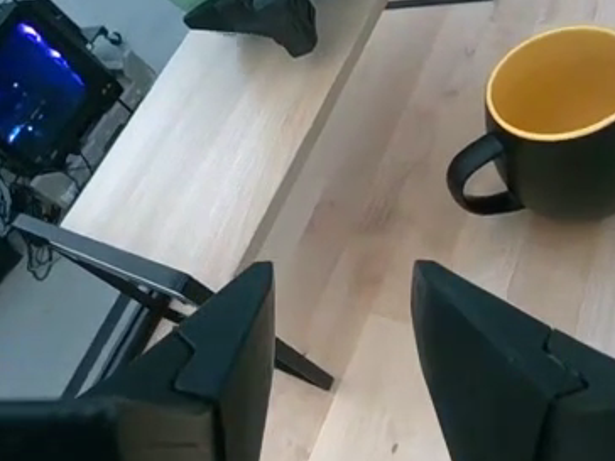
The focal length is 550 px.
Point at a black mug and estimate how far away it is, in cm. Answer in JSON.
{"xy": [573, 141], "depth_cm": 29.7}
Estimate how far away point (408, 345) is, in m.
0.393
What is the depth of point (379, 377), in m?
0.390
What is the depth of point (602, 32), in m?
0.322
